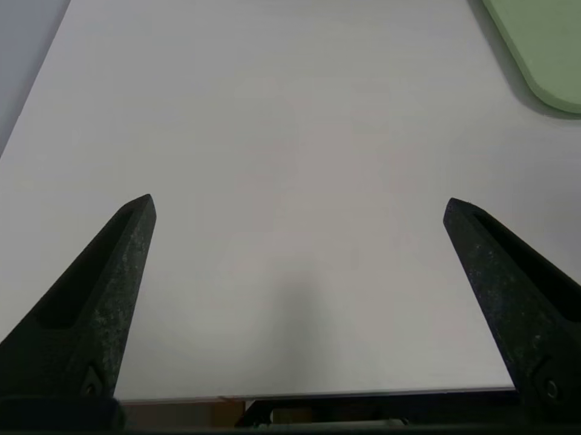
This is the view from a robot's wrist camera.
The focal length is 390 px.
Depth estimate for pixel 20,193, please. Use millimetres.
292 millimetres
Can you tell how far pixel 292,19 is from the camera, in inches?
14.8 inches
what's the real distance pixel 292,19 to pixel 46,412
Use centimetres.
39.2 centimetres
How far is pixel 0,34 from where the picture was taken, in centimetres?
33.2 centimetres
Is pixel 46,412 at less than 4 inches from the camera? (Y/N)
Y
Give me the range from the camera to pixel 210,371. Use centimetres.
21.2 centimetres
